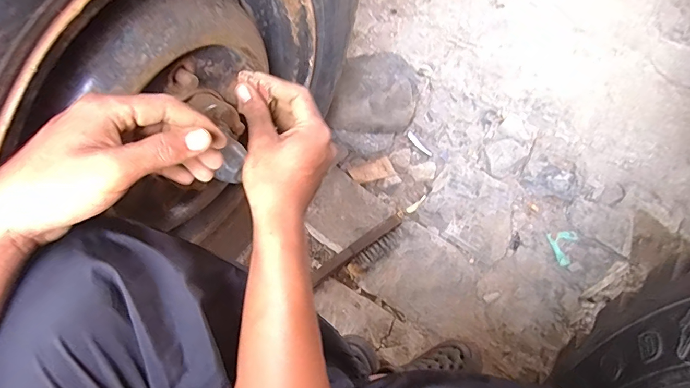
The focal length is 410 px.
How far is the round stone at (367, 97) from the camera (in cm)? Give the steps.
Edges: (373, 53), (372, 153)
Actual span ≈ 22.6 cm
Apparent span = sqrt((373 - 372)^2 + (153 - 53)^2) = 100 px
Distance from the camera = focal length * actual span / apparent span = 410 * 22.6 / 100 = 92.7 cm
